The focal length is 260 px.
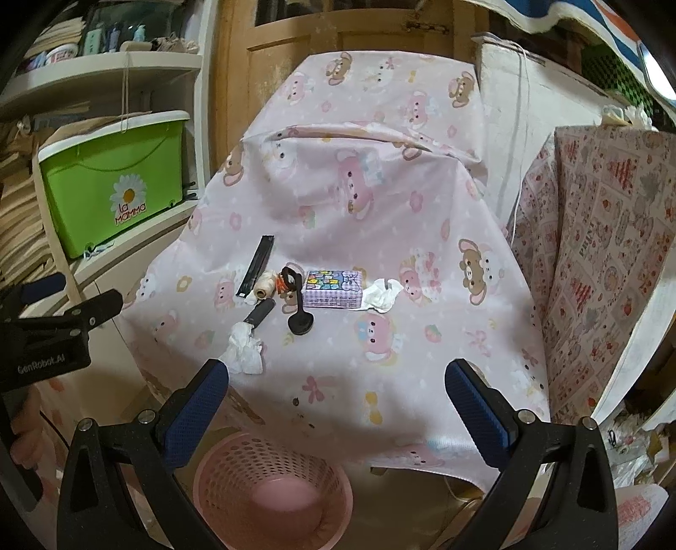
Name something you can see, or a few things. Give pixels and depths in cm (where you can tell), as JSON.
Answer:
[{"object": "pink bear-print cloth", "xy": [422, 360], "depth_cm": 25.6}, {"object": "black strip", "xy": [255, 264], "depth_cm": 35.0}, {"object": "pink mesh basket", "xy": [272, 490]}, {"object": "black spoon", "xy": [300, 323], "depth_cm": 28.6}, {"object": "thread spool", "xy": [264, 285]}, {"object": "crumpled white tissue", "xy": [246, 348], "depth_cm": 23.9}]

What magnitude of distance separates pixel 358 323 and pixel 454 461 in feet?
0.621

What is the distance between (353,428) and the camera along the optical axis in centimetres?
19.6

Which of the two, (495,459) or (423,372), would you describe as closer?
(495,459)

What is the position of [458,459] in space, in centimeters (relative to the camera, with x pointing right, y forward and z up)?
(10.9, 17.8, -15.8)

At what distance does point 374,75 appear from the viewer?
40.5 centimetres

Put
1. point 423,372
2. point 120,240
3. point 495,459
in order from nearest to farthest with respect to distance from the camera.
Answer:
point 495,459 < point 423,372 < point 120,240

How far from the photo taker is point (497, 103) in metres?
0.330

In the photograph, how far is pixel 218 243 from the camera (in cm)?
36.3

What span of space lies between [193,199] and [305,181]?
1.749ft

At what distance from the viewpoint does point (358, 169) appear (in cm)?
29.3

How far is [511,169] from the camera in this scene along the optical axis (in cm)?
38.9

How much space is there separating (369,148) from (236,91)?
684mm

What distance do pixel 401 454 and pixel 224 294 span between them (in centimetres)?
29.3

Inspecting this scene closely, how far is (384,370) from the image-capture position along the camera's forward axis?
0.804ft

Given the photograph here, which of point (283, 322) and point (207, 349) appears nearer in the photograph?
point (207, 349)

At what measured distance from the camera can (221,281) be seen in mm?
358

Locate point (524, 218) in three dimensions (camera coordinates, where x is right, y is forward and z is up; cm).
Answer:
(36.7, 40.3, 13.2)
